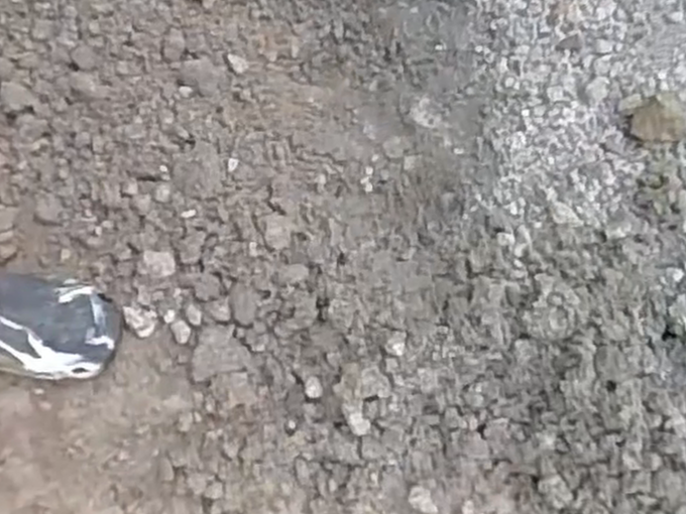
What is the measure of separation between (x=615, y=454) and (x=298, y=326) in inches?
13.27

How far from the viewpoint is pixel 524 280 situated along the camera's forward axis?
30.87 inches

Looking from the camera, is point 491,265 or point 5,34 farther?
point 5,34

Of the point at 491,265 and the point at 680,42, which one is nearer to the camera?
the point at 491,265

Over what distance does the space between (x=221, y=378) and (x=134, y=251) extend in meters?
0.176

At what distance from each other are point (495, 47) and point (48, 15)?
1.609 feet

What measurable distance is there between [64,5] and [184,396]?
1.476 feet

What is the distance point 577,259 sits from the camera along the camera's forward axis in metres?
0.780

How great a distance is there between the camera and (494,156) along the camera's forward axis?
82.1 cm

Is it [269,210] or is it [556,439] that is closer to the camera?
[556,439]

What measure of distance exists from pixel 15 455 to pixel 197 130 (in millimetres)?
388

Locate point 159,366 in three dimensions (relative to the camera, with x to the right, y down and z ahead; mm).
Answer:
(-197, 118, 858)

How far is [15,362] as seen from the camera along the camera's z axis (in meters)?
0.805

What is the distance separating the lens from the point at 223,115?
2.874ft

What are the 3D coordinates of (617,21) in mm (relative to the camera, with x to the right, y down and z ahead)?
(305, -262, 882)

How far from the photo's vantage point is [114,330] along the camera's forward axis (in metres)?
0.839

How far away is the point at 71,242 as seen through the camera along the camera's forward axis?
89.2 centimetres

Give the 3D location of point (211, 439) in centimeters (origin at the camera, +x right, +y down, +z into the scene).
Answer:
(-13.8, 19.1, 83.3)

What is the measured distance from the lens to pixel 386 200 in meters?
0.870

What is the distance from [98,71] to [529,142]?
0.467 meters

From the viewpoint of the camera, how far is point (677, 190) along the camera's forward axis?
0.809 metres
